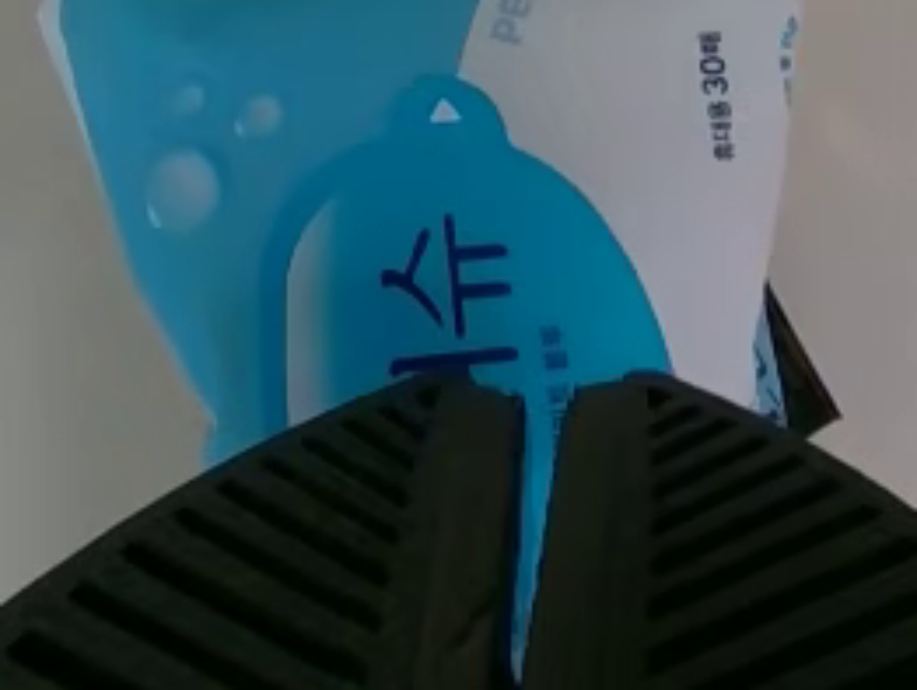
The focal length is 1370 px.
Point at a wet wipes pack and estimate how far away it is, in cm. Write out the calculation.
Location: (421, 120)
Endpoints: (125, 246), (772, 221)
Apparent span = √((772 - 125)² + (246 - 221)²) = 647 px
True span ≈ 6.8 cm
Distance = focal length · true span / apparent span = 1370 · 6.8 / 647 = 14.4 cm
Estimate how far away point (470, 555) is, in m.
0.098
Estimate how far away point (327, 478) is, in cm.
10.5
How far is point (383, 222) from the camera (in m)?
0.140
